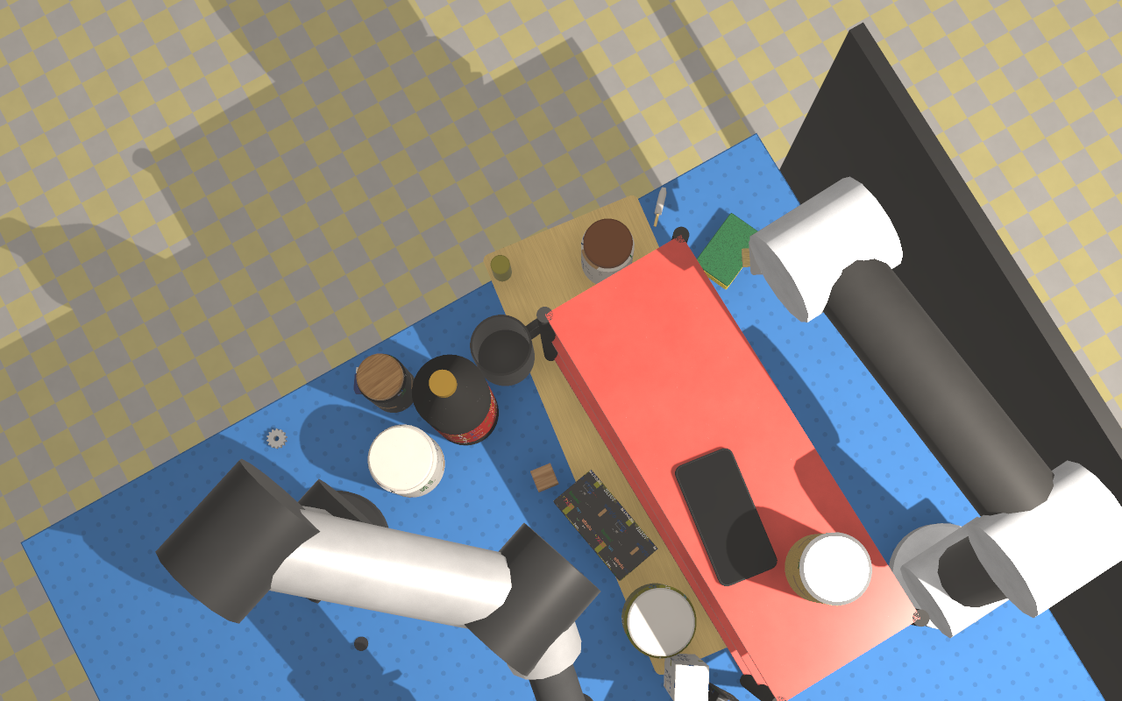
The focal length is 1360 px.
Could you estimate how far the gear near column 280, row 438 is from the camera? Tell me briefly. 181 centimetres from the camera.
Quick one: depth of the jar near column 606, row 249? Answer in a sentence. The jar near column 606, row 249 sits about 173 centimetres away.
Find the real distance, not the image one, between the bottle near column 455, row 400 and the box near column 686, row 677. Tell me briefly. Somewhere around 42 centimetres.
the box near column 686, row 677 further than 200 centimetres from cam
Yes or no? no
